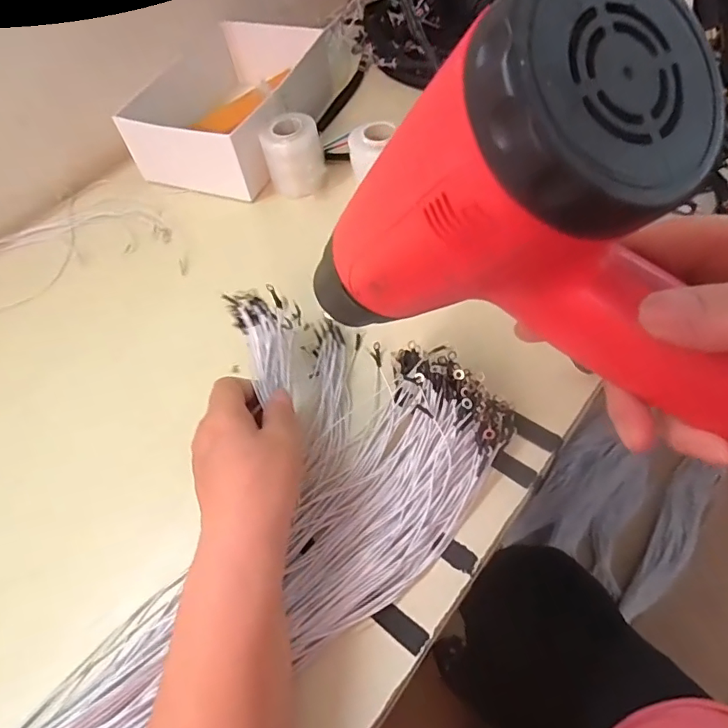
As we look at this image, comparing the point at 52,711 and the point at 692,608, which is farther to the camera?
the point at 692,608

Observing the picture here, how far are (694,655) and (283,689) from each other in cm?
95.2

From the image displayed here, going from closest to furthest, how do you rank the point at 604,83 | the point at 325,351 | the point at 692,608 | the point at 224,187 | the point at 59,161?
1. the point at 604,83
2. the point at 325,351
3. the point at 224,187
4. the point at 59,161
5. the point at 692,608

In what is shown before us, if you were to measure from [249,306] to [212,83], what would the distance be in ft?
1.77

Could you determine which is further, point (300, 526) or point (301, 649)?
point (300, 526)

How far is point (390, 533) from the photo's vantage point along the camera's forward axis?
0.33 m

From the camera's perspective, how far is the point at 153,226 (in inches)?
20.76

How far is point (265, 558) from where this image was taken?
0.863 ft

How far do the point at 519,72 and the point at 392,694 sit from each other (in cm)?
30.7

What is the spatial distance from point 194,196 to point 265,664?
46.7 centimetres

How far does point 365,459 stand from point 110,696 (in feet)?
0.67

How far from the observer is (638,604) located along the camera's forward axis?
3.094 ft

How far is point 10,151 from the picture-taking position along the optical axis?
1.827 ft

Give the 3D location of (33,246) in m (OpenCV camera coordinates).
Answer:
(-0.345, -0.122, 0.525)

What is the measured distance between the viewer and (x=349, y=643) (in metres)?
0.30

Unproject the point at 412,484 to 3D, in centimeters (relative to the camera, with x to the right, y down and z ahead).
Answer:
(3.3, 8.2, 34.1)

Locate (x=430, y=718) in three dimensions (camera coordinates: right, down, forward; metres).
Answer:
(0.110, 0.587, 0.835)

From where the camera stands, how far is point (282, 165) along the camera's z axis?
1.679 ft

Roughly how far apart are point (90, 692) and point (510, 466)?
0.29 m

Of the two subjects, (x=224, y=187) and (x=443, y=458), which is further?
(x=224, y=187)

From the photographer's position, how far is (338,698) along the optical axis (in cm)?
28.3

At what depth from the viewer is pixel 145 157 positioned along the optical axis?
54.3 centimetres

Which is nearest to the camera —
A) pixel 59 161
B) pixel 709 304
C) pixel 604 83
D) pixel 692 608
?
pixel 604 83
